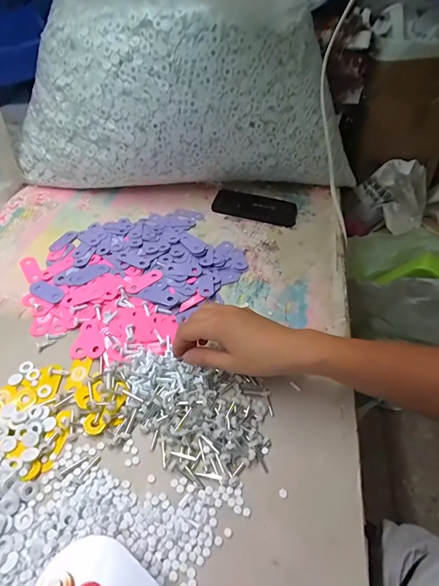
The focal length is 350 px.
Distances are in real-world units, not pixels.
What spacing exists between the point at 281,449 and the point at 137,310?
10.14 inches

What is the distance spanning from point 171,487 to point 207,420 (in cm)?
7.4

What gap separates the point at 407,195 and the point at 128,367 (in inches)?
36.39

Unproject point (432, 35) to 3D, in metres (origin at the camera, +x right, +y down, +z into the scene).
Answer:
(0.512, -0.619, 0.852)

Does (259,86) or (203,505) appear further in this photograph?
(259,86)

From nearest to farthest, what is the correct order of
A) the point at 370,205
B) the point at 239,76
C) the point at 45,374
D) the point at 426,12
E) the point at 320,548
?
the point at 320,548
the point at 45,374
the point at 239,76
the point at 426,12
the point at 370,205

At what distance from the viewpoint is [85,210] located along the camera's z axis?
0.669 metres

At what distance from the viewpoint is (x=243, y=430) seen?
0.389 m

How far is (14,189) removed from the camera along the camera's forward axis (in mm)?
690

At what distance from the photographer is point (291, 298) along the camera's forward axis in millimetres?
555

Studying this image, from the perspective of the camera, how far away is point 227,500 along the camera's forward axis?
35.4cm

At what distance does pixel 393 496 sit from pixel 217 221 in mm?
1052

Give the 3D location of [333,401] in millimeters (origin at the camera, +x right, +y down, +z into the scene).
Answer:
(140, 134, 438)

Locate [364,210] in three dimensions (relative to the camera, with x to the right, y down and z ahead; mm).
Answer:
(435, -249, 1064)

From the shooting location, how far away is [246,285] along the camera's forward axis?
1.858 ft

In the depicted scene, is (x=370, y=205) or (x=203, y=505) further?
(x=370, y=205)

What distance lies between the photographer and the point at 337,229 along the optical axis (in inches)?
26.83

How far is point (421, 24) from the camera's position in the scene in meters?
0.845

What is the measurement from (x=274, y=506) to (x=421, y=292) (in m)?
0.605

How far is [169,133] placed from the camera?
0.592 m

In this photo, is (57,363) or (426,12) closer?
(57,363)

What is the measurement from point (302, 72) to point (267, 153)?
13.9 centimetres

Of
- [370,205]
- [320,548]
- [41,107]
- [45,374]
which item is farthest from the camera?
[370,205]
